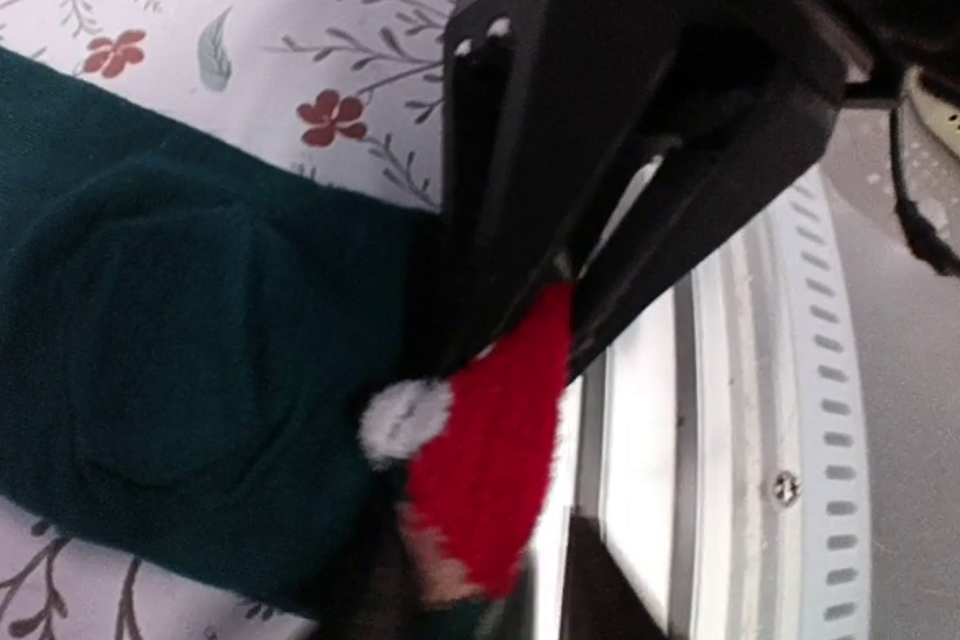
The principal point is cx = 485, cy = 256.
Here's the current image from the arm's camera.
<question>From the gripper camera's point of view, where exactly is the white pompom? Please answer with x, y, z in inches using the axes x right, y down, z forward.</question>
<answer>[-0.5, 1.0, 3.4]</answer>
